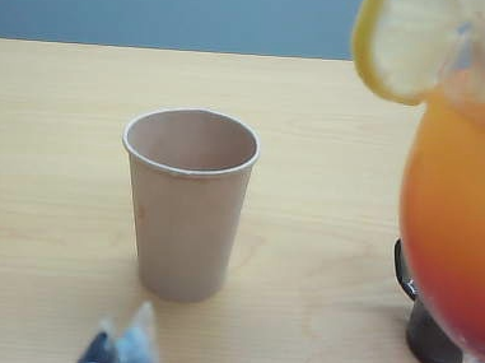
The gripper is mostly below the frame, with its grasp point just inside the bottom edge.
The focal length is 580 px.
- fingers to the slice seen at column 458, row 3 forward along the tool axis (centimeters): 8
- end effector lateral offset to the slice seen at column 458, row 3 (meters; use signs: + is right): 0.08
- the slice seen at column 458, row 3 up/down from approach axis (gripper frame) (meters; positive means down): -0.03
